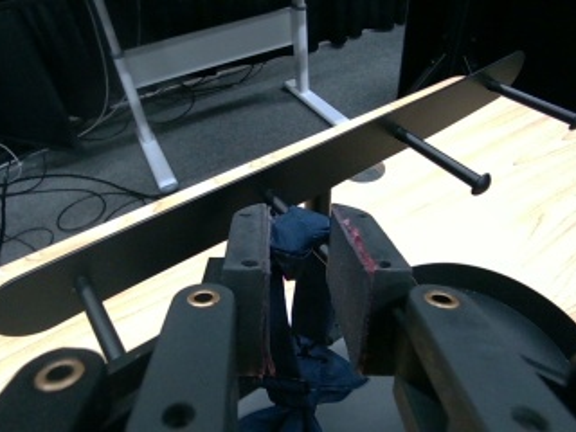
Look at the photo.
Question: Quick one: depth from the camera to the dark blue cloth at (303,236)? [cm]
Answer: 11 centimetres

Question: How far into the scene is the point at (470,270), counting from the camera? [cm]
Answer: 30 centimetres

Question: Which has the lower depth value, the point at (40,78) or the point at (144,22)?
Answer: The point at (40,78)

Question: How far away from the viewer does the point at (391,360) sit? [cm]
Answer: 8 centimetres

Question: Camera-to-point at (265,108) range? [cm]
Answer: 182 centimetres

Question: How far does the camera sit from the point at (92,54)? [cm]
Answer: 165 centimetres

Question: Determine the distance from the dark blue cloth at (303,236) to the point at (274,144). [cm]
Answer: 155 centimetres

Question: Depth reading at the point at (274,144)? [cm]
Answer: 163 centimetres

